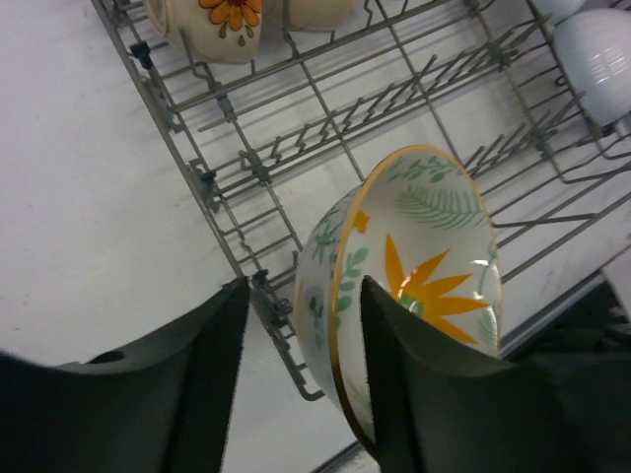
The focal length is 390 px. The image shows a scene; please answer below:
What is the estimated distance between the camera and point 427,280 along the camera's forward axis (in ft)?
0.737

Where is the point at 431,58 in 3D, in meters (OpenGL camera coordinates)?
(0.129, 0.213, -0.448)

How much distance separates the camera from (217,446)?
0.346ft

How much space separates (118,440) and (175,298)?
337 mm

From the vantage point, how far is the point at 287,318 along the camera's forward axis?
0.327 m

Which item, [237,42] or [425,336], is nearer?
[425,336]

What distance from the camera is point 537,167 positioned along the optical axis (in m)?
0.481

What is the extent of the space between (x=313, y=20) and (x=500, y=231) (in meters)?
0.318

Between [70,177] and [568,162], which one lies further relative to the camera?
[568,162]

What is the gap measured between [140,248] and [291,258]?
5.83 inches

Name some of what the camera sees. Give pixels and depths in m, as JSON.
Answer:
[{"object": "floral bowl", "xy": [424, 247], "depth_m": 0.222}]

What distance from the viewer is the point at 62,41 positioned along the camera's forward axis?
14.28 inches

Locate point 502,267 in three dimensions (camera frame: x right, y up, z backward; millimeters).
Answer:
(219, -34, -465)

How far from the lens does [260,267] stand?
15.50 inches

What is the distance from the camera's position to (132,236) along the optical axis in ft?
1.215

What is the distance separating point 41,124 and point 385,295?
38.7cm

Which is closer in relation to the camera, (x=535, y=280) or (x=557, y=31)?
(x=557, y=31)

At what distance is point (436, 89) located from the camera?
1.449 feet
